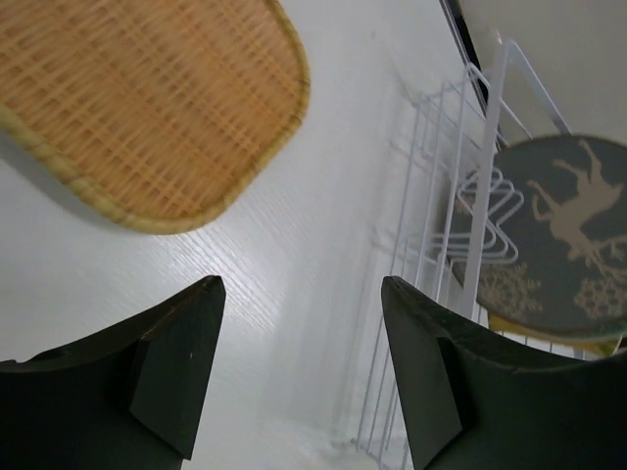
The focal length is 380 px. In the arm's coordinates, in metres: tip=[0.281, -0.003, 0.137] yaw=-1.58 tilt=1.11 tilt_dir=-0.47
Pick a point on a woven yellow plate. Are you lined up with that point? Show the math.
Woven yellow plate: pixel (155, 105)
Going straight down, the gripper lands at: (175, 272)
Error right in the picture ≈ -0.020 m
Error up in the picture ≈ 0.099 m
Picture right, in the arm's axes = (cos(yaw), sin(yaw)) = (cos(-1.58), sin(-1.58)) = (-0.009, -1.000)
Picture up, in the arm's axes = (-sin(yaw), cos(yaw)) = (1.000, -0.009)
Move = error right × picture right + error up × picture up = -0.020 × (-0.009, -1.000) + 0.099 × (1.000, -0.009) = (0.099, 0.019) m
Target = tip + move = (0.281, -0.003) + (0.099, 0.019) = (0.380, 0.016) m
Length of the move = √(0.099² + 0.019²) = 0.101 m
Lined up (within 0.02 m)? 0.101 ≥ 0.02, so no
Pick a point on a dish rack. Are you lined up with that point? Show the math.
Dish rack: pixel (456, 139)
Going straight down, the gripper lands at: (175, 272)
Error right in the picture ≈ 0.356 m
Error up in the picture ≈ 0.158 m
Picture right, in the arm's axes = (cos(yaw), sin(yaw)) = (cos(-1.58), sin(-1.58)) = (-0.009, -1.000)
Picture up, in the arm's axes = (-sin(yaw), cos(yaw)) = (1.000, -0.009)
Move = error right × picture right + error up × picture up = 0.356 × (-0.009, -1.000) + 0.158 × (1.000, -0.009) = (0.155, -0.357) m
Target = tip + move = (0.281, -0.003) + (0.155, -0.357) = (0.436, -0.360) m
Length of the move = √(0.155² + (-0.357)²) = 0.389 m
Lined up (within 0.02 m)? 0.389 ≥ 0.02, so no
